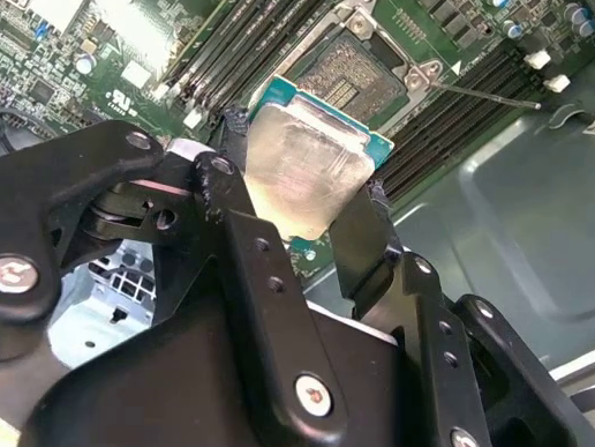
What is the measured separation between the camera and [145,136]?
0.10m

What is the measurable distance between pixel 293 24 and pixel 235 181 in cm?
16.1

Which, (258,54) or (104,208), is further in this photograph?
(258,54)

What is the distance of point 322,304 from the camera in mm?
330

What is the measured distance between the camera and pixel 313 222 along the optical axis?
0.521 ft

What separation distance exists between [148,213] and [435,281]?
7.3 cm

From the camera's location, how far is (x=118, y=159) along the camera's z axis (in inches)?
3.59

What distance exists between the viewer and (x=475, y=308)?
0.12 metres

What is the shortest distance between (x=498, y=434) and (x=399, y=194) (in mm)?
219

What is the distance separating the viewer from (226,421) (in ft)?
0.20

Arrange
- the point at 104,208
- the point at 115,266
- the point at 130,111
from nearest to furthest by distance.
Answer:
the point at 104,208 → the point at 130,111 → the point at 115,266

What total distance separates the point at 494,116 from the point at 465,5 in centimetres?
7.0

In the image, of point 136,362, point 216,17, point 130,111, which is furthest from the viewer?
point 130,111

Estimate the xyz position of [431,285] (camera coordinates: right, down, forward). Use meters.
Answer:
(0.033, 0.015, 0.116)

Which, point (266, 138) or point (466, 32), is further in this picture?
point (466, 32)

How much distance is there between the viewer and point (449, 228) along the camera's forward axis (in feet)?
0.91

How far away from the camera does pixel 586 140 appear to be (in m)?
0.24

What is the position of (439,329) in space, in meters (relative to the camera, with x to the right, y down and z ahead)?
(0.028, 0.021, 0.095)

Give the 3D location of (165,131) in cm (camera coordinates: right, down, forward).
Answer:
(-8.1, -5.6, 27.3)

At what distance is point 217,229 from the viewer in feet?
0.29

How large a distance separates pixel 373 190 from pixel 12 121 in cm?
23.6

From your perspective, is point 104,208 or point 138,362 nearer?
point 138,362

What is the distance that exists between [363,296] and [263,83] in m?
0.17
